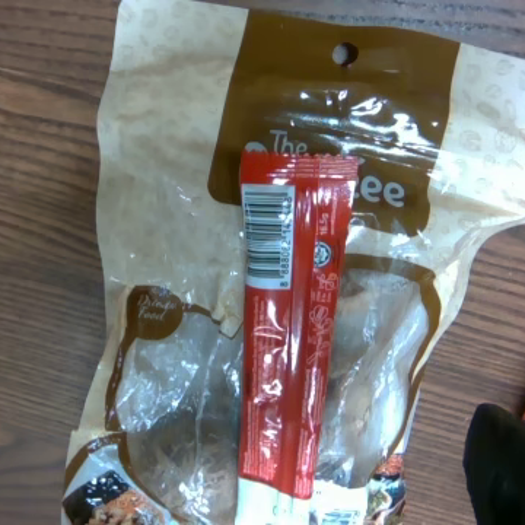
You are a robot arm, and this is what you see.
Along the tool's pointing axis, how far past the tip is the thin red plastic stick packet? Reply in plain English. -> Something like 0.063 metres.
In the end effector's frame, where vertically is the thin red plastic stick packet compared with the gripper's line of pointing? Reply in plain English. -> Approximately 0.031 metres up.
Side of the thin red plastic stick packet with respect to the end effector: left or right? Reply in plain English. -> I'd say right.
